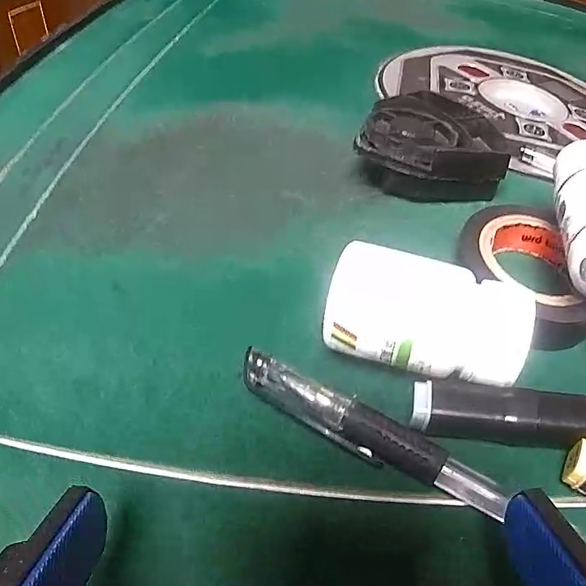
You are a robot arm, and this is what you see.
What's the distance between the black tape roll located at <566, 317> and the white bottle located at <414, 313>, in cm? 5.7
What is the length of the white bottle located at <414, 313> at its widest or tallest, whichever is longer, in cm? 5.6
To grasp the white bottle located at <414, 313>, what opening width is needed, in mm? 32
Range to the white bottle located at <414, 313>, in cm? 12.9
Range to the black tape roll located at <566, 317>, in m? 0.144
